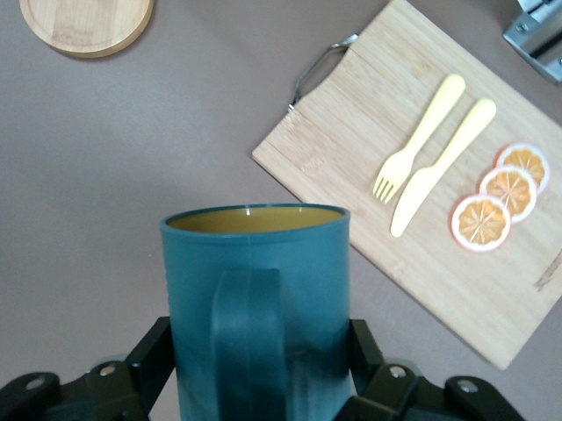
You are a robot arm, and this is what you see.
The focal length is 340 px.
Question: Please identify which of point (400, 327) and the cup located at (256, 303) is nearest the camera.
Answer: The cup located at (256, 303)

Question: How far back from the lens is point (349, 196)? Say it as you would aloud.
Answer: Thirty-four centimetres

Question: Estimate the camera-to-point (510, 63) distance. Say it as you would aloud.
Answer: Thirty-seven centimetres

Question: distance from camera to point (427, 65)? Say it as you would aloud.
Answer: Thirty-six centimetres

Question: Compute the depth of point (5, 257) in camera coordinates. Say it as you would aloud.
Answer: Thirty-four centimetres

